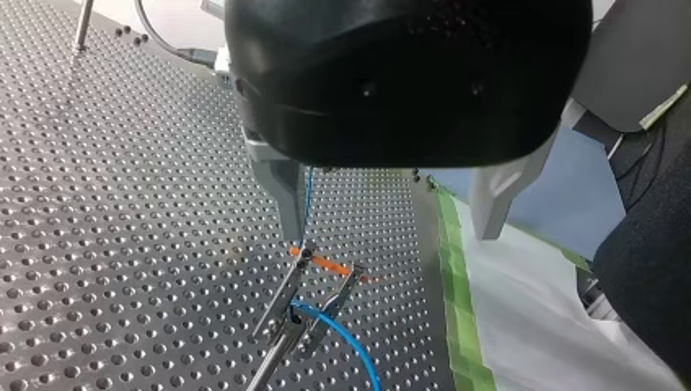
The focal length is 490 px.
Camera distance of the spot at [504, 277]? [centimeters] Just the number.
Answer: 71.7
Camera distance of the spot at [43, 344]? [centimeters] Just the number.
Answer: 31.0
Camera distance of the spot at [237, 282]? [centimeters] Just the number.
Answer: 43.7
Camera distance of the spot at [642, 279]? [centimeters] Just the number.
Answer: 77.9
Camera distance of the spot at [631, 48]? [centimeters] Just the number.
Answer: 123.4
